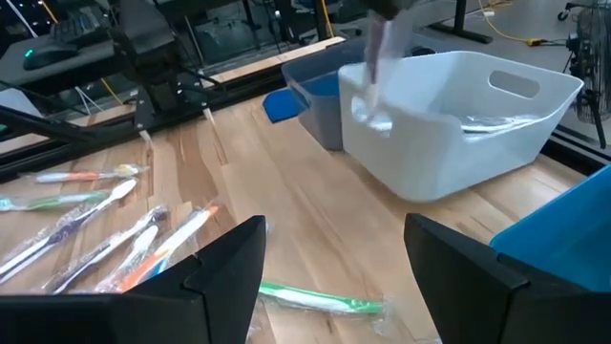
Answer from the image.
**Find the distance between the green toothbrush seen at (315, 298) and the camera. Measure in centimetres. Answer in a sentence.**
The camera is separated from the green toothbrush seen at (315, 298) by 23.5 cm.

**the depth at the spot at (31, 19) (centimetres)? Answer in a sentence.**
The distance between the lens and the spot at (31, 19) is 254.7 cm.

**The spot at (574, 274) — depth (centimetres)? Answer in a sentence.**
The z-distance from the camera to the spot at (574, 274) is 22.1 cm.

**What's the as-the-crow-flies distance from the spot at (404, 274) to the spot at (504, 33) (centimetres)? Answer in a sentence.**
The distance from the spot at (404, 274) to the spot at (504, 33) is 325.2 cm.

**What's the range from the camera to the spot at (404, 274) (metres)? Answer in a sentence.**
In camera coordinates, the spot at (404, 274) has a depth of 0.246 m.

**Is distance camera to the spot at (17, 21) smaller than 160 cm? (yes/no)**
No.

